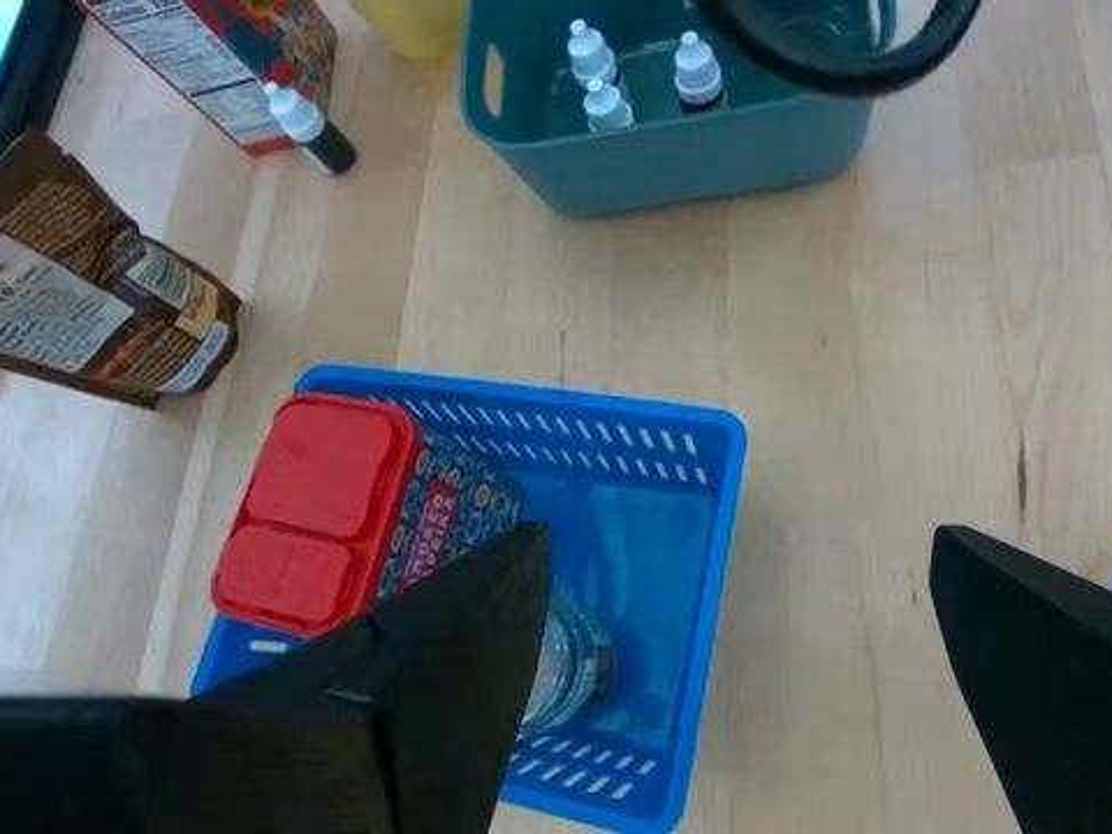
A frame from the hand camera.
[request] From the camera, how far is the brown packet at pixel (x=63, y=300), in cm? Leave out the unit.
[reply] 27.2
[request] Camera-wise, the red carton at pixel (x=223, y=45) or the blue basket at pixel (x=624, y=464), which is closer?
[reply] blue basket
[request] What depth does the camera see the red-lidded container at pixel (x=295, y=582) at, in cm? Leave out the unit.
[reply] 19.6
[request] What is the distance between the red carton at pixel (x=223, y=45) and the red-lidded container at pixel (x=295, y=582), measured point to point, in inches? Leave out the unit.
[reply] 9.7
